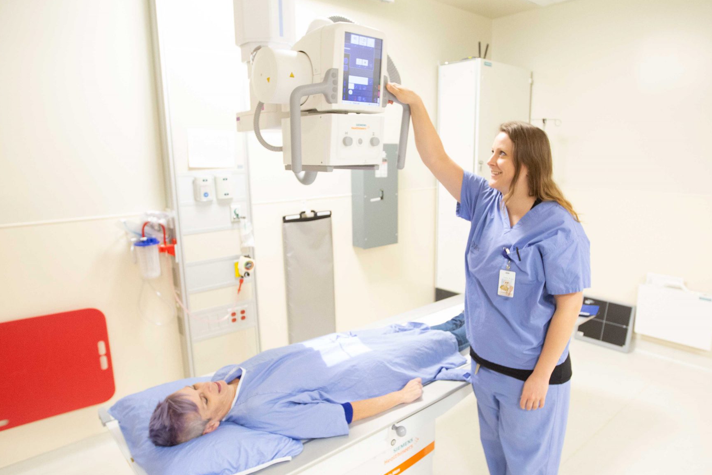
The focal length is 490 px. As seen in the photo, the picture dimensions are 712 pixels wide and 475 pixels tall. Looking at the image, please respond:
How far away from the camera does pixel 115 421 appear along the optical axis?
1.60 metres

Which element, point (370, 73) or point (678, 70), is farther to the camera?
point (678, 70)

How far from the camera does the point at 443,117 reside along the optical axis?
377 cm

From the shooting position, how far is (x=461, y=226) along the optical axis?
3.78 m

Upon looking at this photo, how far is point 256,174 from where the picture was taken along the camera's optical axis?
9.41 ft

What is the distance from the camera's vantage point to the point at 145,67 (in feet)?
8.15

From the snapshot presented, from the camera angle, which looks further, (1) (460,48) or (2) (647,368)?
(1) (460,48)

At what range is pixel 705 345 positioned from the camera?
3080mm

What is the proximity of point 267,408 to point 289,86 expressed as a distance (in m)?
0.93

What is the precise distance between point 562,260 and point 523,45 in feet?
10.4

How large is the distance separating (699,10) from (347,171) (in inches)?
97.9

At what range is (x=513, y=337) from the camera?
150 centimetres

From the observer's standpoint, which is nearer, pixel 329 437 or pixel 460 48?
pixel 329 437

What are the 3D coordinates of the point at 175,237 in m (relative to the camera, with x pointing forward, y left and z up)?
(2.52, 0.91, 0.00)

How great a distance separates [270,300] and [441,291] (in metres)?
1.62

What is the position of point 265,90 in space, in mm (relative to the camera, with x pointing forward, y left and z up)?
(1298, 232, 382)

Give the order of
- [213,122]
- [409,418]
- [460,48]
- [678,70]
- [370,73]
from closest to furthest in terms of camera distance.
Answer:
[370,73] < [409,418] < [213,122] < [678,70] < [460,48]

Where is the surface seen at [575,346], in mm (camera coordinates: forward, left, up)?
(3629, -1698, -839)

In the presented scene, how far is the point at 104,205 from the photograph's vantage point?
2.43 meters

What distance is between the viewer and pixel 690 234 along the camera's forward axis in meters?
3.17

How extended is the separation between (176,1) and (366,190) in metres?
1.51

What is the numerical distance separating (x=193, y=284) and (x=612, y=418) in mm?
2405

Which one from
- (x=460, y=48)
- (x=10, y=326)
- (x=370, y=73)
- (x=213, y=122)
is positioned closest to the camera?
(x=370, y=73)
